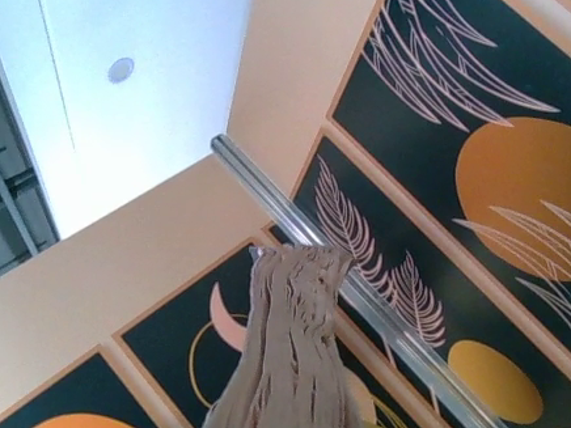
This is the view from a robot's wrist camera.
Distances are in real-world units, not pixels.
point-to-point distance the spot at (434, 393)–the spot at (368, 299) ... 0.212 m.
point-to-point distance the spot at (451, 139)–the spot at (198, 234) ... 0.501 m.
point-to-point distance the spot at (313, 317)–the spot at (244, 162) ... 0.995 m.
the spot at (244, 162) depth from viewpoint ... 1.075 m.
